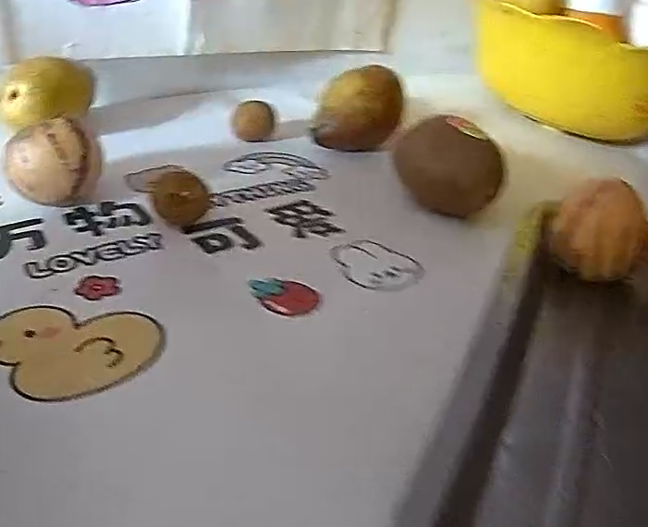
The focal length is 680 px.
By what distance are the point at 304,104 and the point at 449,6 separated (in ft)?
0.673

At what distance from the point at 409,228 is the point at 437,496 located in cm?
19.0

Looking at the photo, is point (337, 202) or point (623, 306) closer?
point (623, 306)

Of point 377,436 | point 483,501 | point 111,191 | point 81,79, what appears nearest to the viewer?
point 483,501

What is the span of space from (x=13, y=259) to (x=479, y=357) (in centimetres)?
20.4

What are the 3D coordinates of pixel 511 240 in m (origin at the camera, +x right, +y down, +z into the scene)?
(0.101, -0.014, 0.365)

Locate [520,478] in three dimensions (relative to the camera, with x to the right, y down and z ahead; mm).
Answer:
(67, 68, 215)

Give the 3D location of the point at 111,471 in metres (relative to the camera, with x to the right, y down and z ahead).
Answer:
(-0.065, 0.063, 0.197)

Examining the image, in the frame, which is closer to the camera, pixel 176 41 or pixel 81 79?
pixel 81 79

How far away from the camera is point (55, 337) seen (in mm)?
248

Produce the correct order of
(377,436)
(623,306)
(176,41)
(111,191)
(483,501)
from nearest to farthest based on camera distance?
(483,501) < (377,436) < (623,306) < (111,191) < (176,41)

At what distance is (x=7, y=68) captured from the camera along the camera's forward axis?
1.353 ft

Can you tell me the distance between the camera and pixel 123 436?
21.0 centimetres

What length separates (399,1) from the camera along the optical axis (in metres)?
0.572

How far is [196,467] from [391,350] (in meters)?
0.096

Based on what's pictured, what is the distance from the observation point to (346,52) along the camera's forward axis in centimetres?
56.5

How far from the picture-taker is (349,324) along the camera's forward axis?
279 mm

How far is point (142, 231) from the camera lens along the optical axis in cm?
32.2

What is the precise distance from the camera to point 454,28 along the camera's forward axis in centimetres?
61.6

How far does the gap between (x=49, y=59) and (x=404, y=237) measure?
238mm

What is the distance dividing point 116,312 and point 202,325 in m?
0.036

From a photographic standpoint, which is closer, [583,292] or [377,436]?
[377,436]

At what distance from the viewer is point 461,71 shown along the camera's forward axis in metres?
0.641
